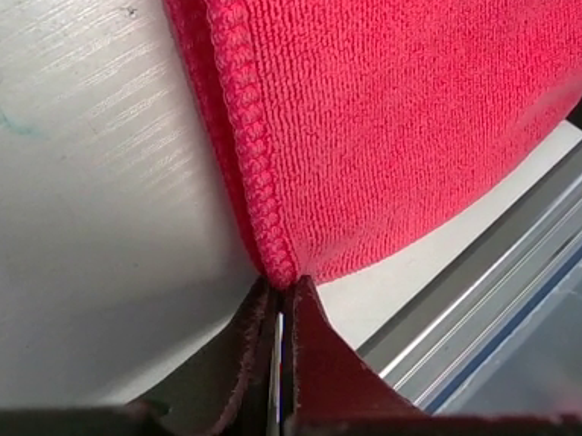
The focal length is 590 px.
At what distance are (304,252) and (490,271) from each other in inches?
4.85

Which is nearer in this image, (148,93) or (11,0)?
(11,0)

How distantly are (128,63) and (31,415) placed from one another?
0.074m

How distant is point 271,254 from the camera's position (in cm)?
13.4

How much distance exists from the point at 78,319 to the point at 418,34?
0.093 m

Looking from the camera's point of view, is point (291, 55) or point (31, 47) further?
point (291, 55)

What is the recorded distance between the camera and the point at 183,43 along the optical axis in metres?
0.100

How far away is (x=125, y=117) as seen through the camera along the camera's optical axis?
0.103 m

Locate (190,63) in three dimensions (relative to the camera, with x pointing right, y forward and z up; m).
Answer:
(-0.017, 0.103, 0.027)

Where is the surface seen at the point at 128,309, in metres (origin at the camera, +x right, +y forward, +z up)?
(-0.034, 0.128, -0.019)

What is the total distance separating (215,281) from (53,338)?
0.120ft

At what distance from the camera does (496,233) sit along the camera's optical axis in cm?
23.0

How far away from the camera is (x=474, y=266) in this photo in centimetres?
23.0

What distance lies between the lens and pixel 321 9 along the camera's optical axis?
109 millimetres

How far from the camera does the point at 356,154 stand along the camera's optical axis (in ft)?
0.444

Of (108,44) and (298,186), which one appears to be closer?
(108,44)

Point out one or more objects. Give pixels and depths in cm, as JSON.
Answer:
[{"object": "pink-red towel", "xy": [432, 12], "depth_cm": 12.6}]

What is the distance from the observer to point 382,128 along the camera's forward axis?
5.35 inches
